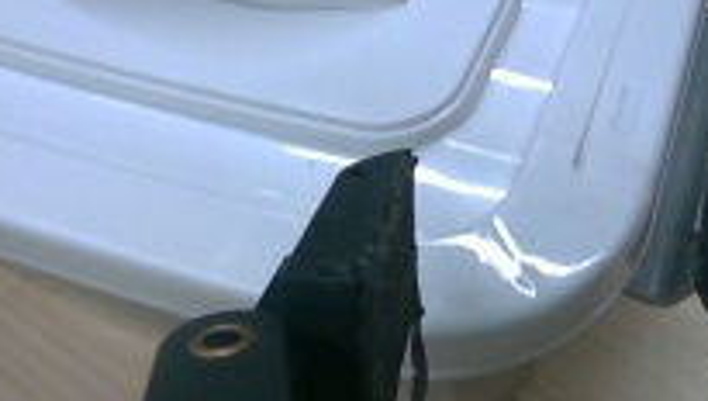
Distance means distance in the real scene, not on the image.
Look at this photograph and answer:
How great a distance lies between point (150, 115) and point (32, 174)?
0.074ft

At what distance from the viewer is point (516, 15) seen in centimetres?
15.1

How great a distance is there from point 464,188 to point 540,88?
0.027 metres

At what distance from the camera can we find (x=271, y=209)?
0.441 ft

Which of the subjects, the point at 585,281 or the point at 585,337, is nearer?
the point at 585,281

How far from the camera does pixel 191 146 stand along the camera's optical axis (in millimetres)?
147

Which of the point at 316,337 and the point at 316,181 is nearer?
the point at 316,337

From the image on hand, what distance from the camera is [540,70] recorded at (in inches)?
5.60

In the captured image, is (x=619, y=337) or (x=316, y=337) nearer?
(x=316, y=337)

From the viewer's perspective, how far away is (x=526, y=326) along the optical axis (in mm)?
116

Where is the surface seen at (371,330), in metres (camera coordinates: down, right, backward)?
(0.013, 0.002, -0.075)

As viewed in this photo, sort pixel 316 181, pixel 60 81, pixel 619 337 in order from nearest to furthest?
pixel 316 181, pixel 60 81, pixel 619 337

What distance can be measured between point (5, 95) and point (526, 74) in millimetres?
103

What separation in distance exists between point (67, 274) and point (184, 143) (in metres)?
0.031

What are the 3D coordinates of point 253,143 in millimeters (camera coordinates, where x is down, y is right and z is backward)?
(-11, -18, -145)

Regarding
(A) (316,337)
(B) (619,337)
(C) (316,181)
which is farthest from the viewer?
(B) (619,337)

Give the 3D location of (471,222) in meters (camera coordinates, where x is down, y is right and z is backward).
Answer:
(0.004, 0.020, -0.125)

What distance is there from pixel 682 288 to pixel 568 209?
4.5 cm

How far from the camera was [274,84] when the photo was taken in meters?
0.149

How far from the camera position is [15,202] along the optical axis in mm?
145

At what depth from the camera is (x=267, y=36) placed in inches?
6.17

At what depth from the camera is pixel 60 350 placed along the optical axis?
0.916 ft

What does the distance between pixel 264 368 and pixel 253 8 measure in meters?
0.111
